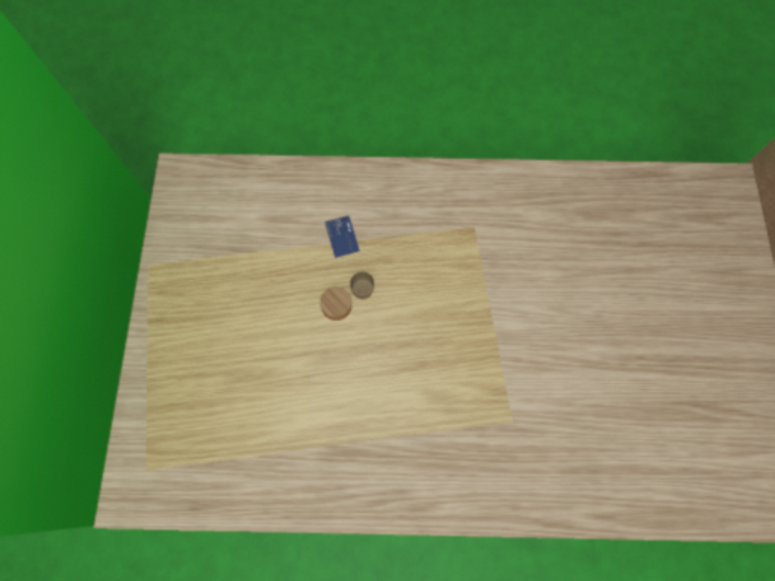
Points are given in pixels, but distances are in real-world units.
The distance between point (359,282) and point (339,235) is 4.5 inches.
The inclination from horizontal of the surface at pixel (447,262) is 0 deg.
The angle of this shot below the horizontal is 71 deg.
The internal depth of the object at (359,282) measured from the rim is 1.3 inches.
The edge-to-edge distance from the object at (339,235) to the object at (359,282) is 2.4 inches.
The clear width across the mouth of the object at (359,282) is 1.8 inches.
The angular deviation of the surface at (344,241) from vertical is 90 deg.
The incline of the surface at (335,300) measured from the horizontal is 0 deg.
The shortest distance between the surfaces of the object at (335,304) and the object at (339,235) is 2.8 inches.
